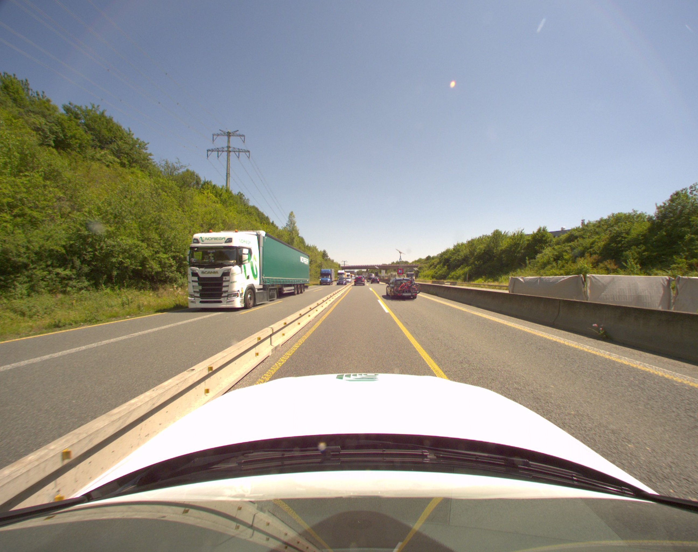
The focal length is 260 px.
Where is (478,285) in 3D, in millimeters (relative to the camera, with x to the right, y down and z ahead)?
(25850, 2230, 54283)

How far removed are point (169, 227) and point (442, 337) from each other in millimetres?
17949

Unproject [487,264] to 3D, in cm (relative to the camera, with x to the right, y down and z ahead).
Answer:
(3357, -256, 6589)

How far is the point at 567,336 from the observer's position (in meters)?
6.46

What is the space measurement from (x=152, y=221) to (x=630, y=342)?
22.3 meters

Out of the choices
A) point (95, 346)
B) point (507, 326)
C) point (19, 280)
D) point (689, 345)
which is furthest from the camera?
point (19, 280)

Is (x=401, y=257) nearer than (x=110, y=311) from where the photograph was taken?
No

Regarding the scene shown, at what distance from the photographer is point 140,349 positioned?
5.64 m

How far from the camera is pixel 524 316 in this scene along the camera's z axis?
9342mm

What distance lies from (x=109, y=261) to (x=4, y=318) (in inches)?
195

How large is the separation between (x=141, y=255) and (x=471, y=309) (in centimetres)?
1783

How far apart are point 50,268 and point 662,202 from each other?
176 feet

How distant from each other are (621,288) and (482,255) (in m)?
61.9

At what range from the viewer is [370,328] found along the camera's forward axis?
771cm

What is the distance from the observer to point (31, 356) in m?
5.24

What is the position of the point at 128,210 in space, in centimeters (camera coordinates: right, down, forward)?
(-1176, -326, 1361)

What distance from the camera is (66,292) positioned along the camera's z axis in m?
11.5

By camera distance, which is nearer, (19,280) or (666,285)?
(19,280)

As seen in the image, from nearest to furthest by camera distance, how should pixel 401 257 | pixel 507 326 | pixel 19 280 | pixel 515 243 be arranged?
pixel 507 326 → pixel 19 280 → pixel 401 257 → pixel 515 243

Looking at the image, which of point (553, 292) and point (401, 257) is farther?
point (401, 257)

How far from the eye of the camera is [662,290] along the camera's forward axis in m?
10.9

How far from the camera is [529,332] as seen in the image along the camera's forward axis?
22.7 feet

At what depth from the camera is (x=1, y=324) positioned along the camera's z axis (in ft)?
26.1
